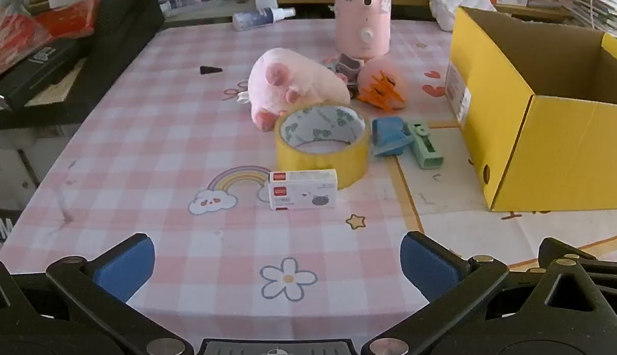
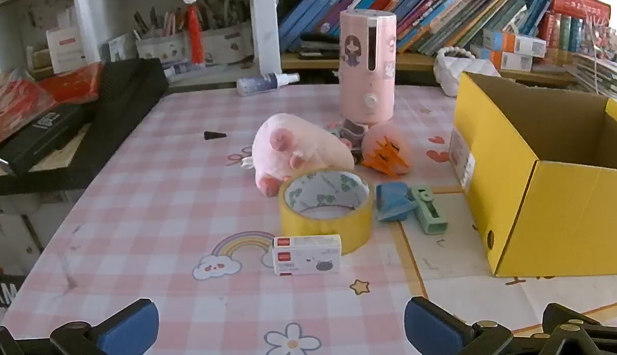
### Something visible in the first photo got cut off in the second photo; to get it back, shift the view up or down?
Down

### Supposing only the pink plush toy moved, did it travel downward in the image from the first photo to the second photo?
Yes

